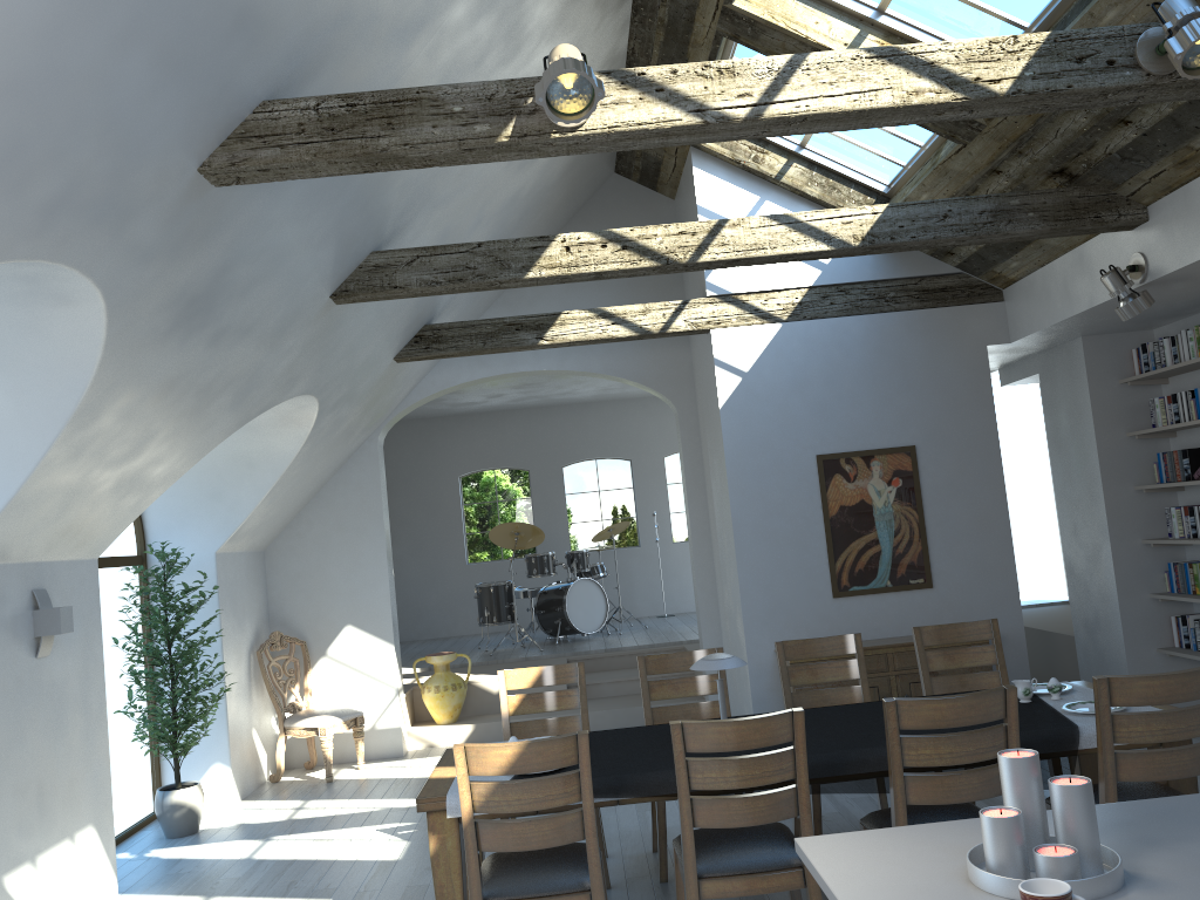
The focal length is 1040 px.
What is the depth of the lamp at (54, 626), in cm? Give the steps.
Edges: (40, 588), (44, 657)
Actual span: about 33.3 cm
Apparent span = sqrt((44 - 40)^2 + (657 - 588)^2) = 69 px
Distance from the camera = focal length * actual span / apparent span = 1040 * 33.3 / 69 = 501.9 cm
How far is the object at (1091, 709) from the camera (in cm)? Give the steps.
Edges: (1061, 708), (1127, 708)
Actual span: about 27.3 cm
Apparent span = 1127 - 1061 = 66 px
Distance from the camera = focal length * actual span / apparent span = 1040 * 27.3 / 66 = 430.2 cm
